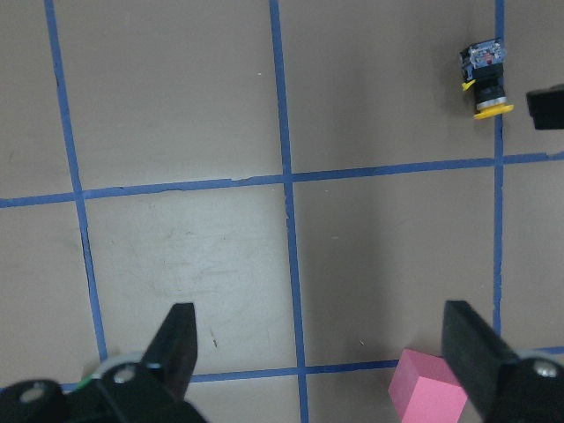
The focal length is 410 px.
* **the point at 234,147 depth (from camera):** 46.2 centimetres
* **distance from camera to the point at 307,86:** 45.2 centimetres
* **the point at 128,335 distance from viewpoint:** 49.8 centimetres
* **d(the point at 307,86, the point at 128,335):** 36.1 centimetres
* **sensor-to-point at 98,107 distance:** 45.3 centimetres
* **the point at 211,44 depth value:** 44.3 centimetres
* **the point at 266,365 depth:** 50.6 centimetres
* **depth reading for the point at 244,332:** 49.9 centimetres
